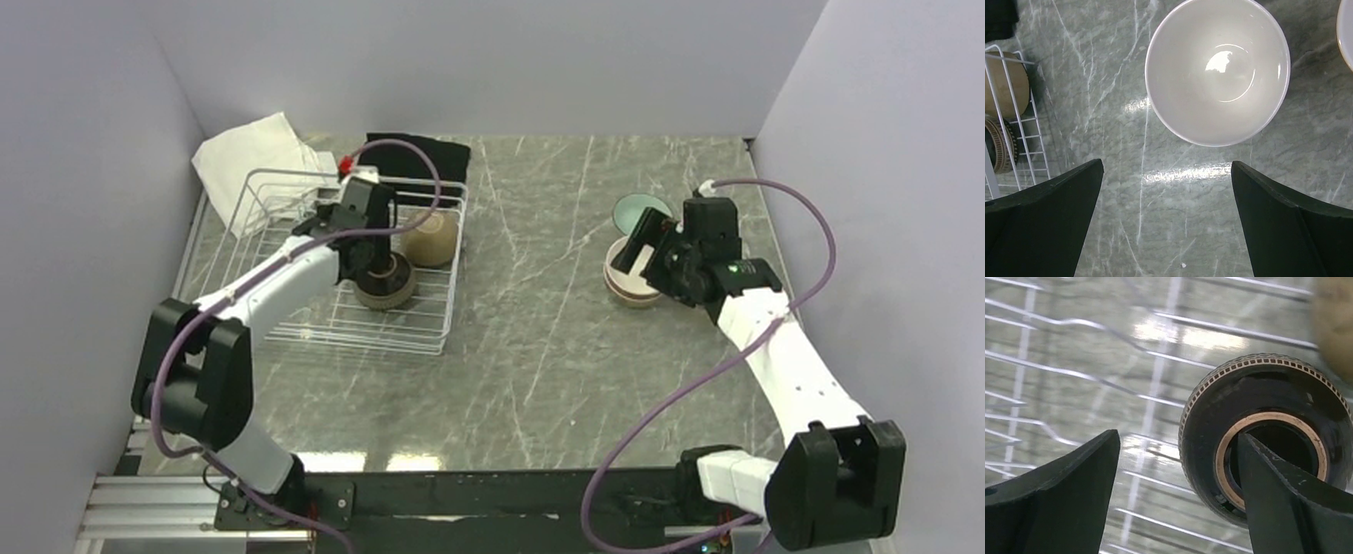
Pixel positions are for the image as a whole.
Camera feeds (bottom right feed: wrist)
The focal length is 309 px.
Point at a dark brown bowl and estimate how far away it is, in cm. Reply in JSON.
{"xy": [1266, 435], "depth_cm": 14.7}
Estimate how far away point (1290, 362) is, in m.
0.163
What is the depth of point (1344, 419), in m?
0.151
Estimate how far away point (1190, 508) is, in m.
0.252
